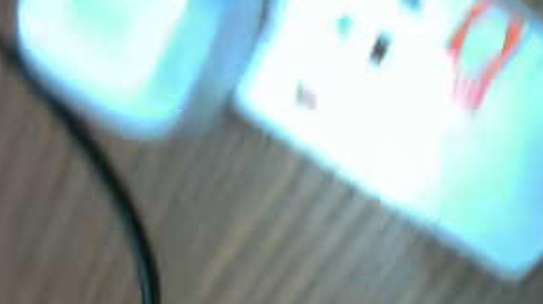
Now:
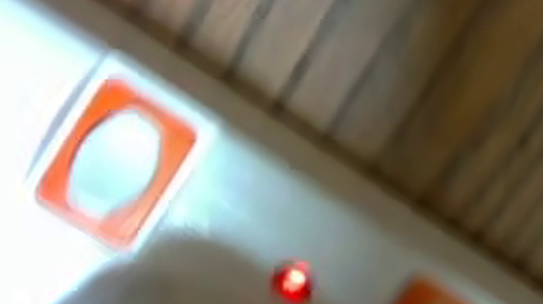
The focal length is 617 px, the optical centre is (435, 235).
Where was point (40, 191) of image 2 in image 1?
out of view
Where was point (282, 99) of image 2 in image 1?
out of view
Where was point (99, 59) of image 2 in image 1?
out of view
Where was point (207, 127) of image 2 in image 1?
out of view
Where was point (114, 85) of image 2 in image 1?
out of view
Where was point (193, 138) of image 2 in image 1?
out of view
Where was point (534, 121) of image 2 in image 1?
out of view
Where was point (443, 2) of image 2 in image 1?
out of view
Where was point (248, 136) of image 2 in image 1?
out of view
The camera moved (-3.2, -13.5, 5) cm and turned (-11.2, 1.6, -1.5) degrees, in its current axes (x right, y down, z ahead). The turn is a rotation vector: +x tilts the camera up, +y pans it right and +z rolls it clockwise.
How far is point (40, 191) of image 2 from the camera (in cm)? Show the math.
Match in image 1: out of view, so can't triangulate
Estimated depth ≈ 9.2 cm
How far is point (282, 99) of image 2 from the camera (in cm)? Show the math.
Match in image 1: out of view, so can't triangulate
Estimated depth ≈ 10.9 cm
